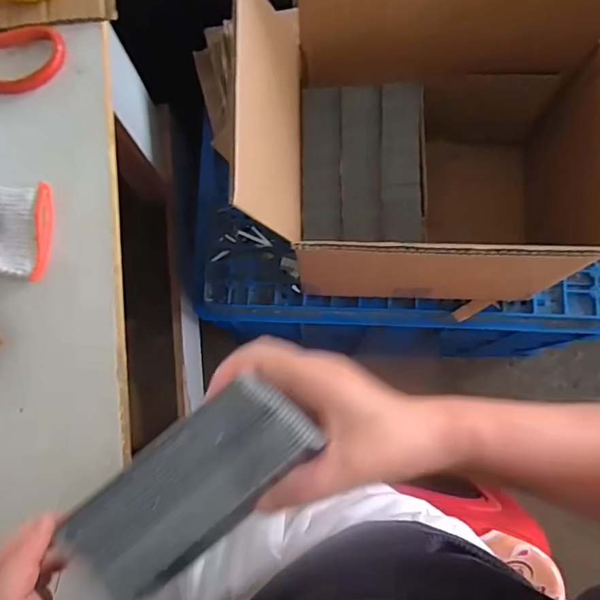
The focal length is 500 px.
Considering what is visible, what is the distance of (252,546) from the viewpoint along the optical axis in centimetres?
45.4

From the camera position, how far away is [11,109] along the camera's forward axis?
38.0 cm

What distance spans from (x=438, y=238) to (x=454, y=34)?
0.285 meters

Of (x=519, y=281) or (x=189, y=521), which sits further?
(x=519, y=281)

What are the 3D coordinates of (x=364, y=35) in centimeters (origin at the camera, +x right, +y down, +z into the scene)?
(7.0, -29.4, 59.5)

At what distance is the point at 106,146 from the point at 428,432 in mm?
308

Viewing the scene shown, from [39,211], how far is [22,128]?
71 mm

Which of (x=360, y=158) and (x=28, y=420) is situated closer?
(x=28, y=420)

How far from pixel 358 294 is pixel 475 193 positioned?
0.240 metres

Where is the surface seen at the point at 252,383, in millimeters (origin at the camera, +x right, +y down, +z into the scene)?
(-25, 44, 253)

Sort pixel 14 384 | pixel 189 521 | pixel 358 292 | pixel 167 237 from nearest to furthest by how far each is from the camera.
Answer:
pixel 189 521, pixel 14 384, pixel 358 292, pixel 167 237

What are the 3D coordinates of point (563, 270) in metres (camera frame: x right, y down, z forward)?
(0.302, -0.030, 0.598)

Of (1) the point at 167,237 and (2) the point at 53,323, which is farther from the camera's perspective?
(1) the point at 167,237

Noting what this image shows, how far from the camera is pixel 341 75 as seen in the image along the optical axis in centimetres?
62.9

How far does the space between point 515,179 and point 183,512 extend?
26.97 inches

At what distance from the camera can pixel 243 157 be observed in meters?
0.453

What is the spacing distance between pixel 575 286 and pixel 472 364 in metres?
0.421

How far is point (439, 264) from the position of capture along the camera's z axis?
63.3 centimetres

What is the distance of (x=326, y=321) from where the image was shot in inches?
29.34

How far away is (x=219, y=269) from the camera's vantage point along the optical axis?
0.751 meters

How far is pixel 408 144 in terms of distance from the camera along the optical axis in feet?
2.058

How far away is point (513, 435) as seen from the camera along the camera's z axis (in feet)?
0.911

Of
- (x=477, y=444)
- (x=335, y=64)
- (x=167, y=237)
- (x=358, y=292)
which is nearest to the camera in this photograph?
(x=477, y=444)
